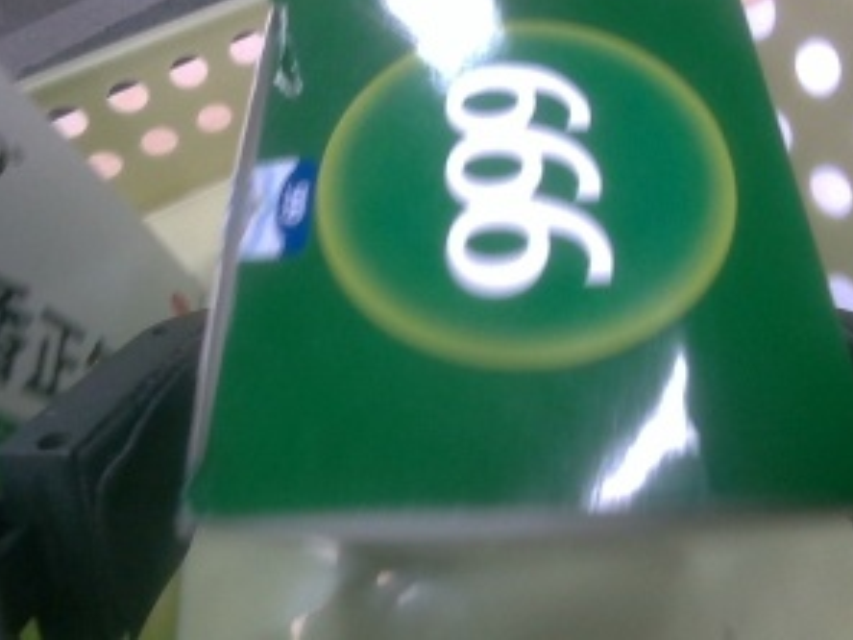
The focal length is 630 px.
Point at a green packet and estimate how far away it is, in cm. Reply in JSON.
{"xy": [528, 350], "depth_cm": 7.1}
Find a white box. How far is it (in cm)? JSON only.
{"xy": [10, 272], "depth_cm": 9.1}
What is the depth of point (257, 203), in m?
0.082
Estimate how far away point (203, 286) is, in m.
0.164
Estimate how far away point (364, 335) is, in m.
0.074
